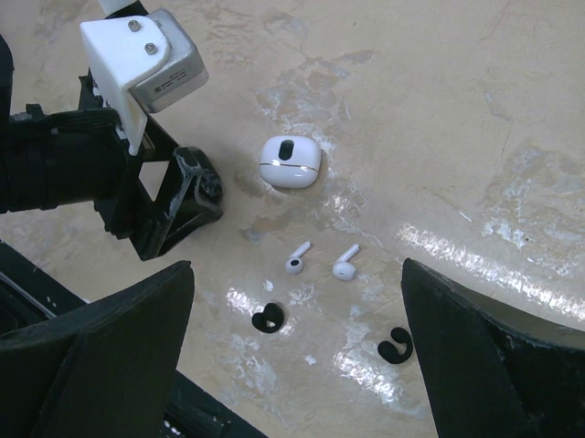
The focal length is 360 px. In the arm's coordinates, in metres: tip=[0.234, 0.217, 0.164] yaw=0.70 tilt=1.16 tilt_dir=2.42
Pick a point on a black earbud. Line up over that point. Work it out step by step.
Black earbud: at (269, 321)
Going straight down, the gripper lands at: (357, 291)
Error right in the image ≈ -0.076 m
Error up in the image ≈ -0.024 m
Image right, in the arm's axes = (cos(yaw), sin(yaw)) = (cos(0.70), sin(0.70)) = (0.765, 0.644)
Image up, in the arm's axes = (-sin(yaw), cos(yaw)) = (-0.644, 0.765)
Move = error right × image right + error up × image up = -0.076 × (0.765, 0.644) + (-0.024) × (-0.644, 0.765) = (-0.043, -0.067) m
Goal = tip + move = (0.234, 0.217) + (-0.043, -0.067) = (0.191, 0.150) m
Length of the move = √((-0.043)² + (-0.067)²) = 0.080 m
Lined up before moving (within 0.02 m)? 0.080 ≥ 0.02, so no
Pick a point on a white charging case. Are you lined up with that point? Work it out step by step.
White charging case: at (291, 157)
Going straight down, the gripper lands at: (357, 291)
Error right in the image ≈ -0.046 m
Error up in the image ≈ 0.110 m
Image right, in the arm's axes = (cos(yaw), sin(yaw)) = (cos(0.70), sin(0.70)) = (0.765, 0.644)
Image up, in the arm's axes = (-sin(yaw), cos(yaw)) = (-0.644, 0.765)
Move = error right × image right + error up × image up = -0.046 × (0.765, 0.644) + 0.110 × (-0.644, 0.765) = (-0.106, 0.055) m
Goal = tip + move = (0.234, 0.217) + (-0.106, 0.055) = (0.128, 0.272) m
Length of the move = √((-0.106)² + 0.055²) = 0.119 m
Lined up (within 0.02 m)? 0.119 ≥ 0.02, so no
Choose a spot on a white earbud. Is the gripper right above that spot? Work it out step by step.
White earbud: at (293, 266)
Going straight down, the gripper lands at: (357, 291)
Error right in the image ≈ -0.049 m
Error up in the image ≈ 0.020 m
Image right, in the arm's axes = (cos(yaw), sin(yaw)) = (cos(0.70), sin(0.70)) = (0.765, 0.644)
Image up, in the arm's axes = (-sin(yaw), cos(yaw)) = (-0.644, 0.765)
Move = error right × image right + error up × image up = -0.049 × (0.765, 0.644) + 0.020 × (-0.644, 0.765) = (-0.050, -0.016) m
Goal = tip + move = (0.234, 0.217) + (-0.050, -0.016) = (0.184, 0.201) m
Length of the move = √((-0.050)² + (-0.016)²) = 0.052 m
Lined up (within 0.02 m)? 0.052 ≥ 0.02, so no
